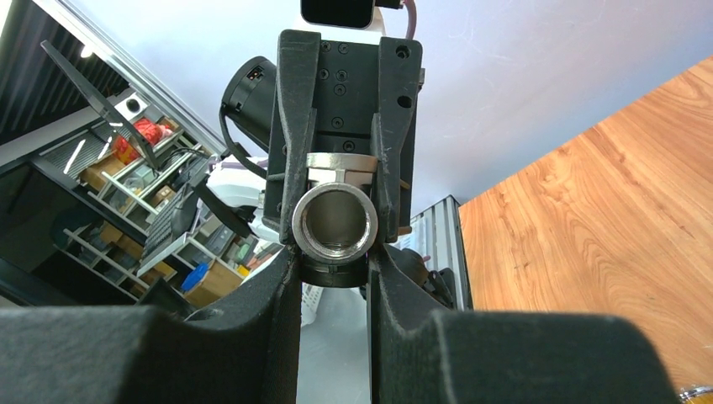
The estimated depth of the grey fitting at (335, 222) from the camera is 0.124 m.
